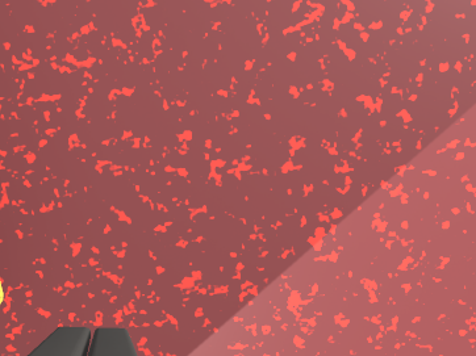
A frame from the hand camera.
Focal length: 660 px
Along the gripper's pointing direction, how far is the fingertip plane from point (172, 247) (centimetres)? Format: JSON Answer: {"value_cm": 5.4}
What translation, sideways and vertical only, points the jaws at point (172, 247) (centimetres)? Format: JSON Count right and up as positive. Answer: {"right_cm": 1.7, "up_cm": 0.2}
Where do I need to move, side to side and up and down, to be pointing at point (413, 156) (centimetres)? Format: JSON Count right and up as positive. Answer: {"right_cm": 8.4, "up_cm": 2.9}
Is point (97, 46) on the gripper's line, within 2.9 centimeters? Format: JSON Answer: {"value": false}
